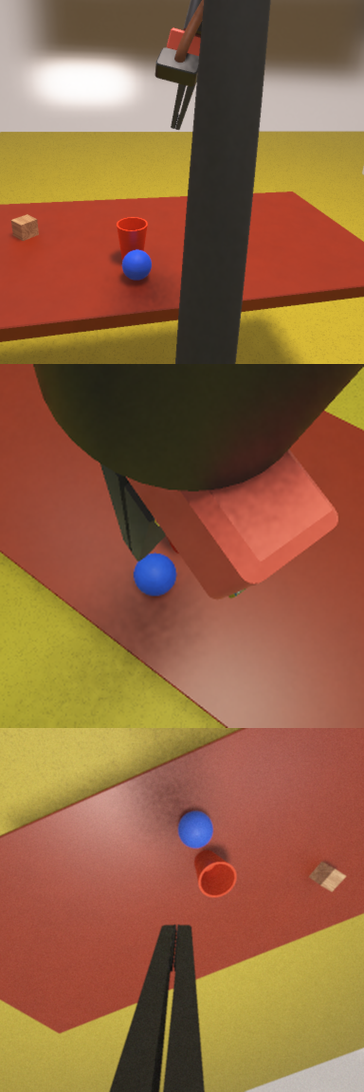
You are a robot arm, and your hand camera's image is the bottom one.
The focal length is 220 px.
The z-distance from the camera to the cup at pixel (x=215, y=875) is 42.4 centimeters.
The range from the camera to the spot at (x=24, y=952) is 49.1 centimeters.
The cup at pixel (x=215, y=875) lies at a distance from the ball at pixel (x=195, y=829) of about 11.1 centimeters.
From the camera's viewpoint, the farther of the spot at (x=312, y=876) and the ball at pixel (x=195, y=829) is the spot at (x=312, y=876).
The distance between the lens and the block at pixel (x=327, y=876) is 45.5 centimeters.
From the look of it, the spot at (x=76, y=861) is 39.7 centimeters from the camera.
